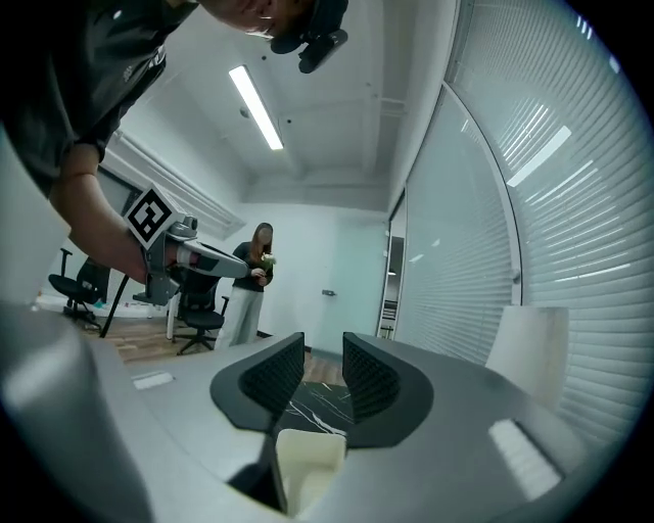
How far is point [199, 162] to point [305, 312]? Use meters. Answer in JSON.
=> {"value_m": 3.12}
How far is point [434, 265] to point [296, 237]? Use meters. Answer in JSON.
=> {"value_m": 2.20}
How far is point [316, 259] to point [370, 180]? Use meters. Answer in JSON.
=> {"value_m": 1.83}
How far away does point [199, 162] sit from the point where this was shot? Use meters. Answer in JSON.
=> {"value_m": 1.95}
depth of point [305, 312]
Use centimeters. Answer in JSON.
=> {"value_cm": 230}
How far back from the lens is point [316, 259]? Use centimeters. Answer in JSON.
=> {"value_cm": 246}
